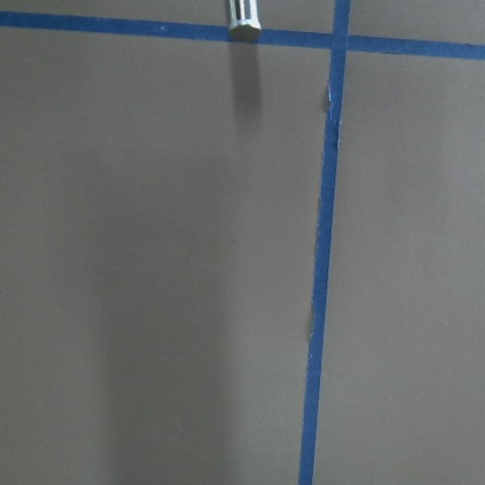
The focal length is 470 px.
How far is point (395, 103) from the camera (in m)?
0.315
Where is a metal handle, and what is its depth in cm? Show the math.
Location: (245, 27)
Endpoints: (230, 21), (257, 20)
Span in pixels = sqrt((257 - 230)^2 + (21 - 20)^2) = 27 px
Physical span: about 1.5 cm
Depth = focal length * physical span / span in pixels = 470 * 1.5 / 27 = 26.1 cm
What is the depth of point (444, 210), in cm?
32.1
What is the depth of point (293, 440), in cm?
33.0
